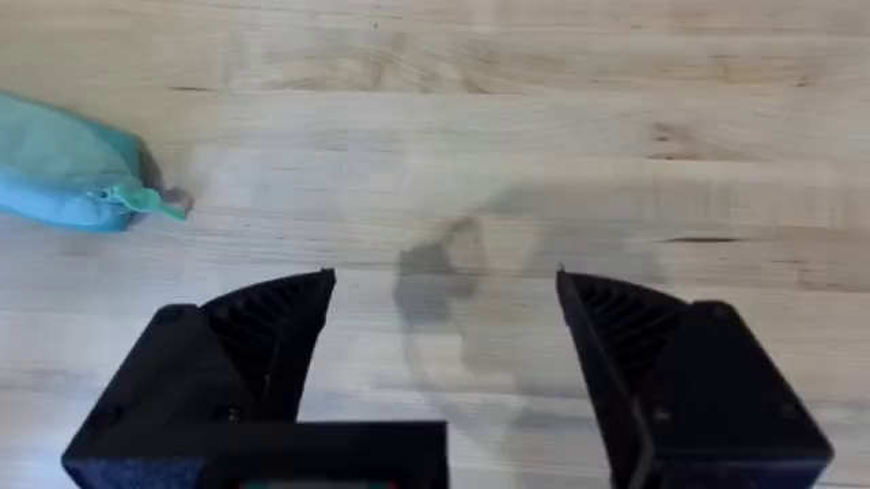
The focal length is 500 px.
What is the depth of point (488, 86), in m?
0.372
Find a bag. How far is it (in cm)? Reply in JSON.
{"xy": [71, 165], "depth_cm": 32.5}
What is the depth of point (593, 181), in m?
0.367
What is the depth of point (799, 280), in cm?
35.7
